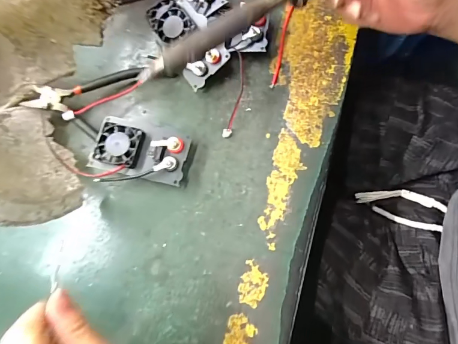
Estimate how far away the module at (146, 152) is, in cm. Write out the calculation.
Edges: (90, 152), (187, 169)
Real size ≈ 10.1 cm
Size in the image = sqrt((187 - 90)^2 + (169 - 152)^2) = 98 px
Focal length ≈ 340 px
Distance = focal length * real size / size in the image = 340 * 10.1 / 98 = 35.0 cm
